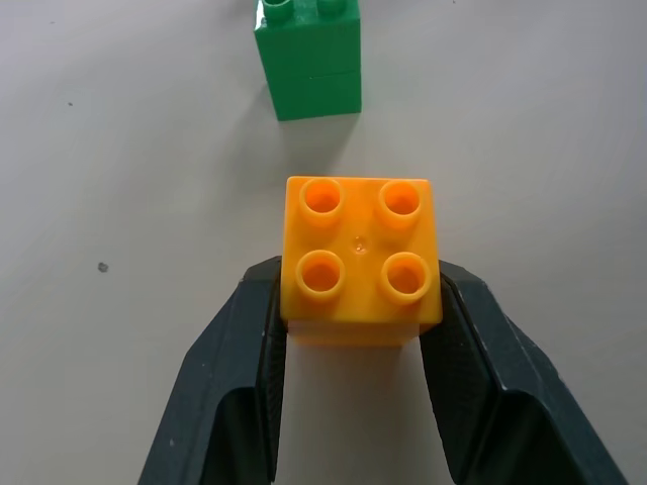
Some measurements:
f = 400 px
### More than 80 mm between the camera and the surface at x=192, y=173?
Yes.

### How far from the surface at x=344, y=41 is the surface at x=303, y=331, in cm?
9 cm.

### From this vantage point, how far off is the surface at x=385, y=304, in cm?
8 cm.

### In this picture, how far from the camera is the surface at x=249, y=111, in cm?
16 cm.

